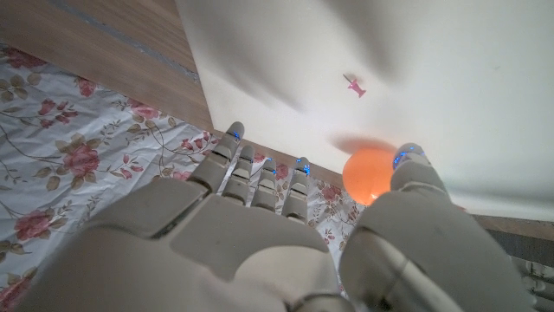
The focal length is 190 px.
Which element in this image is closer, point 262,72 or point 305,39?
point 305,39

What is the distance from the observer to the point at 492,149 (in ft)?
0.601

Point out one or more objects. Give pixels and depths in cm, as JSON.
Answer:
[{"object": "small pink pin", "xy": [354, 85], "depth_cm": 15.8}, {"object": "orange cup", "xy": [368, 173], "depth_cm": 23.3}]

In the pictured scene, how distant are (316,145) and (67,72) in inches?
19.32

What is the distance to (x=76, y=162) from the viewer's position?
379 mm

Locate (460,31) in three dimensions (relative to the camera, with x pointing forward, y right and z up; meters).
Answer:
(0.099, 0.092, 0.062)

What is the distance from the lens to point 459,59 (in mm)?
112

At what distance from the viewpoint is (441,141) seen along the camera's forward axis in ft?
0.650

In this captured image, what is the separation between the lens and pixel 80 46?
0.850 feet

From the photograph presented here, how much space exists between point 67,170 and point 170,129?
0.191 m

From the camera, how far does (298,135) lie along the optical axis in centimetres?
29.3

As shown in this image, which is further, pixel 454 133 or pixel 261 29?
pixel 454 133

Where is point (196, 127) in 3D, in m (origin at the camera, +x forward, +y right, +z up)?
(0.478, -0.205, 0.080)

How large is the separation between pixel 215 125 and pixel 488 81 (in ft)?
1.112

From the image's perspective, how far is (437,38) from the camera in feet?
0.344

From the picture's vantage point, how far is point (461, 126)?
16.6 centimetres

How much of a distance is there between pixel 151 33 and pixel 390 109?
23.8cm

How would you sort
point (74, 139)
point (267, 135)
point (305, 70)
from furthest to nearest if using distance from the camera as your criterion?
point (74, 139) → point (267, 135) → point (305, 70)
